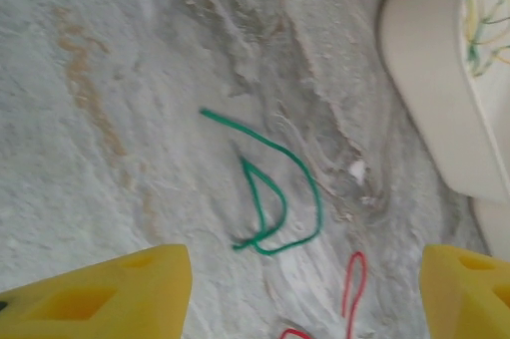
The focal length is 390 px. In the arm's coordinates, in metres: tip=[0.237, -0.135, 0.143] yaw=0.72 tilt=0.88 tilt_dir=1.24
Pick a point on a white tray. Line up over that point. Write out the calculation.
White tray: pixel (486, 126)
Where the gripper would land: (107, 183)
Offset right in the image ≈ 0.240 m
Offset up in the image ≈ 0.018 m
Image right, in the arm's axes = (cos(yaw), sin(yaw)) = (cos(0.72), sin(0.72)) = (0.752, 0.659)
Image up, in the arm's axes = (-sin(yaw), cos(yaw)) = (-0.659, 0.752)
Move = offset right · image right + offset up · image up = 0.240 · (0.752, 0.659) + 0.018 · (-0.659, 0.752) = (0.169, 0.172) m
New position = tip + move = (0.237, -0.135) + (0.169, 0.172) = (0.406, 0.037) m
Length of the move = √(0.169² + 0.172²) = 0.241 m
Already lined up (within 0.02 m)? 0.241 ≥ 0.02, so no
